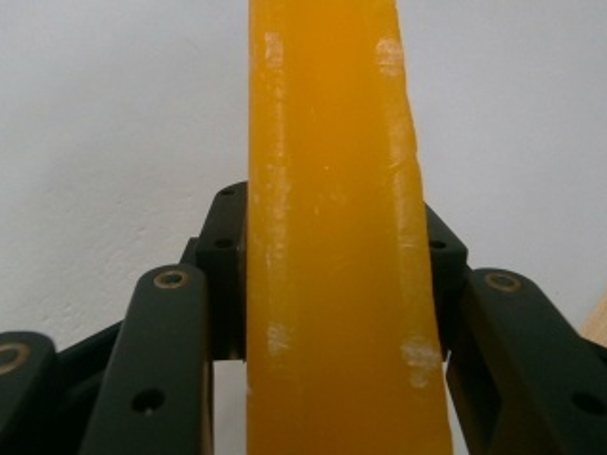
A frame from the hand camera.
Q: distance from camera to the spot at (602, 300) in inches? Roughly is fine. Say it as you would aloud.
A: Seven inches.
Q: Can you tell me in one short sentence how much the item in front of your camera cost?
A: I can't tell its price from a photo.
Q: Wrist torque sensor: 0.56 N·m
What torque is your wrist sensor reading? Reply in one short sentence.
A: My wrist torque sensor reads 0.56 N·m.
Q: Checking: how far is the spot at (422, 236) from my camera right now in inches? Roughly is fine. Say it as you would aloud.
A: Three inches.
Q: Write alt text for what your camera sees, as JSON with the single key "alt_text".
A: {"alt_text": "A long, glossy orange object with whitish scuffs between the black fingers of a robot gripper, above a white surface."}
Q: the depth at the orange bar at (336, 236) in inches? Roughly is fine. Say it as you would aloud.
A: Three inches.
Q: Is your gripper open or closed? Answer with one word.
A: Open
